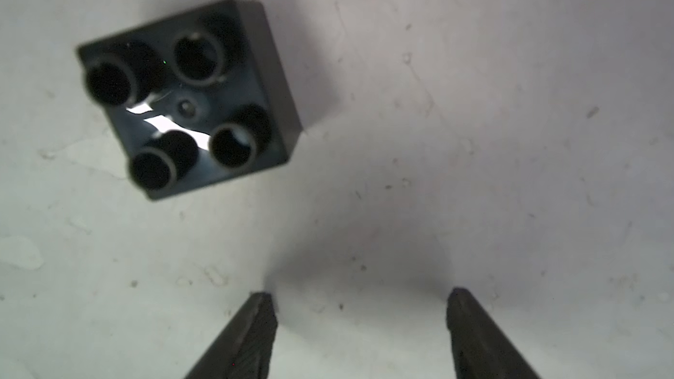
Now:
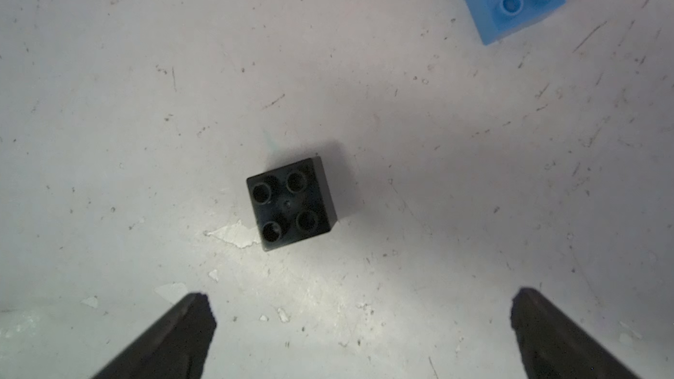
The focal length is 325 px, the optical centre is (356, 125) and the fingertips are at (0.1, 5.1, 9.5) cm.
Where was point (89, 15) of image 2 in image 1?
out of view
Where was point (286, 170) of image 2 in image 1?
[172, 30]
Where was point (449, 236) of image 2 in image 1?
[502, 156]
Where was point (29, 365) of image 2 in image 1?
out of view
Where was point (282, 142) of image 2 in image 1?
out of view
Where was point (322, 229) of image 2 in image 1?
[268, 161]
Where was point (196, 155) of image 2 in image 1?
out of view
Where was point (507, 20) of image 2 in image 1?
out of view
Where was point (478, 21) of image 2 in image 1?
out of view
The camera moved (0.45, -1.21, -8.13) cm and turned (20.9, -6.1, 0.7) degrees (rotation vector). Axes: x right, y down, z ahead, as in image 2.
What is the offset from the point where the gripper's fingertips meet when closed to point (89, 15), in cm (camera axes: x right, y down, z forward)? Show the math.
In image 1: out of view, so can't triangulate
Depth ≈ 18.0 cm
Right of the camera ≈ -14.8 cm
Down from the camera ≈ -5.7 cm
From the fingertips = (right, down, depth) - fingertips = (-14.8, -5.7, 18.0) - (0.1, 5.1, 9.5) = (-14.9, -10.8, 8.5) cm
Is that point where the fingertips would close? no
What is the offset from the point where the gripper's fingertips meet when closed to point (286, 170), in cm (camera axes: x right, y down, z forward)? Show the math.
In image 1: (172, 30)
Lens distortion: small
Corrected for the turn = (172, 30) rotated by (-20.9, 6.1, -0.7) degrees = (220, 155)
Shift in x = 220 - 286 = -66 px
Pixels from centre = 220 - 356 = -136 px
Depth = (focal length * move right - pixels from centre * move ahead) / shift = (325 * 0.45 - (-136) * (-8.13)) / (-66) = (146.25 - 1105.68) / (-66) = -959.43 / (-66) = 14.5 cm
Right of the camera = (x - centre x) * depth / focal length = (286 - 356) * 14.5 / 325 = -3.1 cm
Down from the camera = (y - centre y) * depth / focal length = (170 - 125) * 14.5 / 325 = 2.0 cm
From the fingertips = (right, down, depth) - fingertips = (-3.1, 2.0, 14.5) - (0.1, 5.1, 9.5) = (-3.2, -3.1, 5.0) cm
Is that point where the fingertips would close? no
